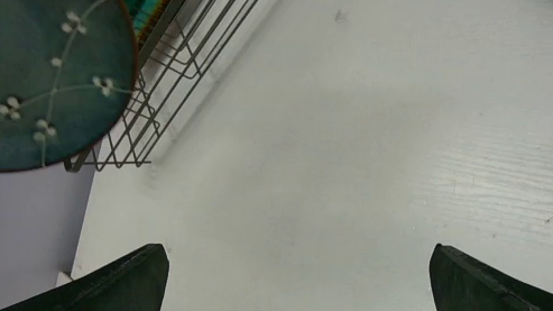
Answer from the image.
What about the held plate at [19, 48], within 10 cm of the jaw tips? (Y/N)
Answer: N
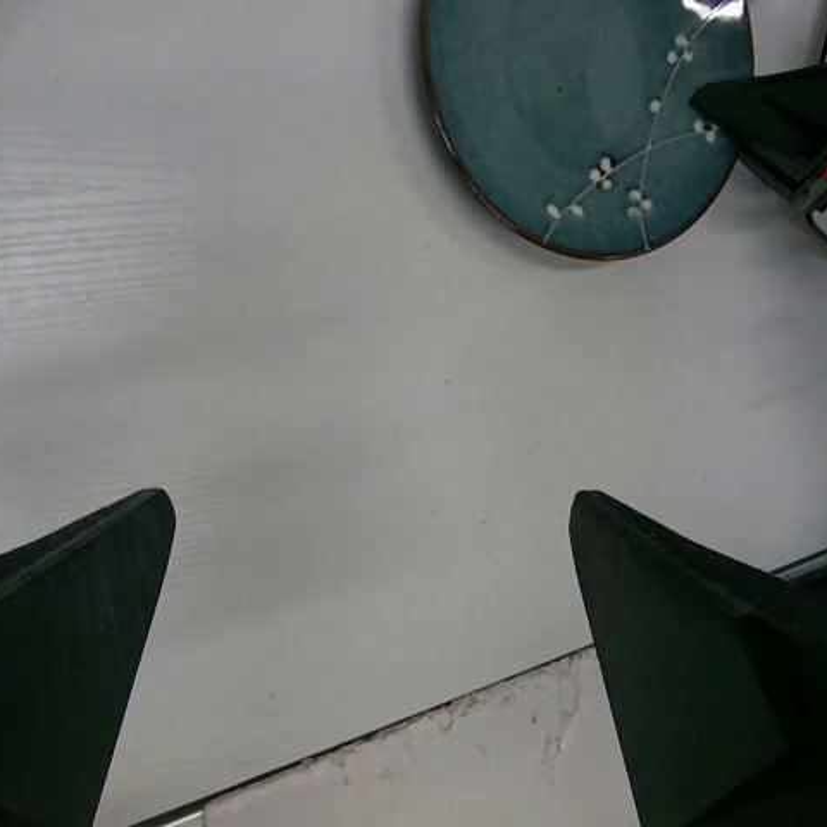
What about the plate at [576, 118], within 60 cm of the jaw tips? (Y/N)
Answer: Y
